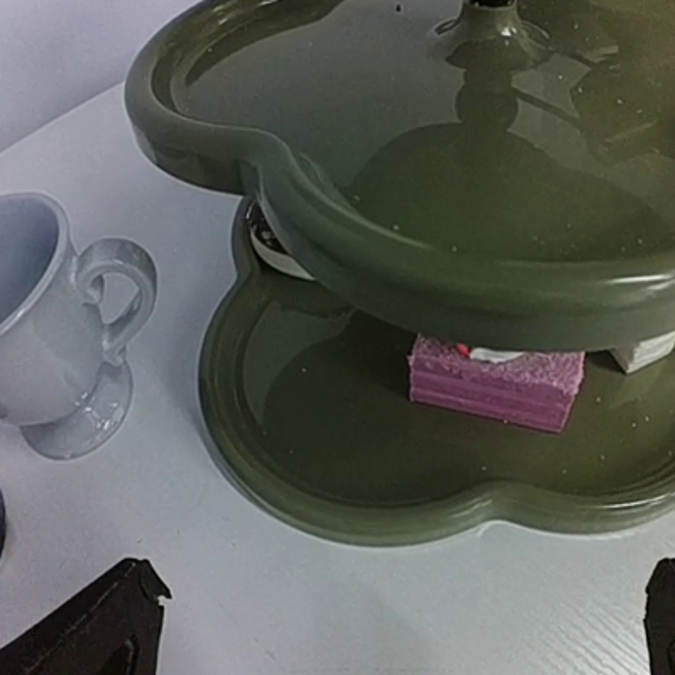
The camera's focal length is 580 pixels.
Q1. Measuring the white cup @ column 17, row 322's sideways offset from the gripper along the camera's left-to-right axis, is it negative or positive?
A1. Negative.

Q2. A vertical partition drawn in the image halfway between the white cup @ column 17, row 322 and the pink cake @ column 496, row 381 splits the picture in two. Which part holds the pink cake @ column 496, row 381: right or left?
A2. Right.

